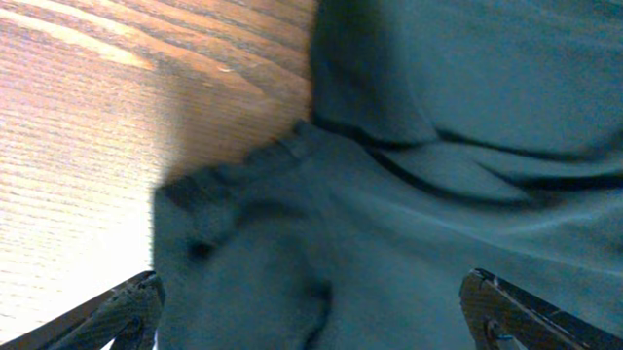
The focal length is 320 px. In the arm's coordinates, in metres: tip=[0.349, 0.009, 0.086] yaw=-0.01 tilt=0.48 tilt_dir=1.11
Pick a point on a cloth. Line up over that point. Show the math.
Cloth: pixel (449, 175)
Spot straight below the gripper: (276, 226)
Offset right in the picture ≈ 0.119 m
Offset up in the picture ≈ 0.032 m
Picture right, in the arm's axes = (cos(yaw), sin(yaw)) = (cos(-0.01), sin(-0.01)) = (1.000, -0.010)
Picture up, in the arm's axes = (-sin(yaw), cos(yaw)) = (0.010, 1.000)
Move = offset right * picture right + offset up * picture up = 0.119 * (1.000, -0.010) + 0.032 * (0.010, 1.000) = (0.119, 0.031) m
New position = tip + move = (0.349, 0.009) + (0.119, 0.031) = (0.468, 0.040) m
Length of the move = sqrt(0.119^2 + 0.031^2) = 0.123 m
Lined up already (within 0.02 m)? 0.123 >= 0.02, so no
